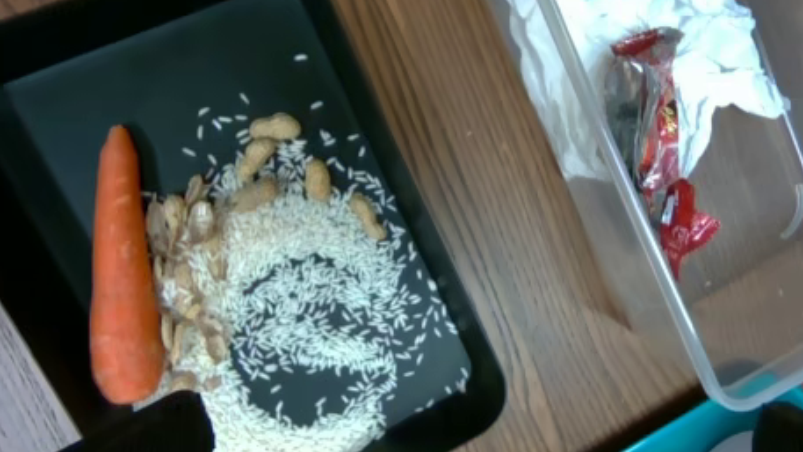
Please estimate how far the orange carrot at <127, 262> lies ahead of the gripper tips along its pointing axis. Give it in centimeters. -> 16.5 cm
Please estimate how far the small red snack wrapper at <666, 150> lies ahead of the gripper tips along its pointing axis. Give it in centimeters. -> 22.7 cm
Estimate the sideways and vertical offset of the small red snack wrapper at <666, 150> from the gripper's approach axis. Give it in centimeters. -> 10.0 cm to the right, 3.0 cm down
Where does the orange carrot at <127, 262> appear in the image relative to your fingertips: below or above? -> above
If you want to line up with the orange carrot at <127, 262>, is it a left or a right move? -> left
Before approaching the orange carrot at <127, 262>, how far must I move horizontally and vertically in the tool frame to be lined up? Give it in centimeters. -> 17.1 cm to the left, 6.6 cm down
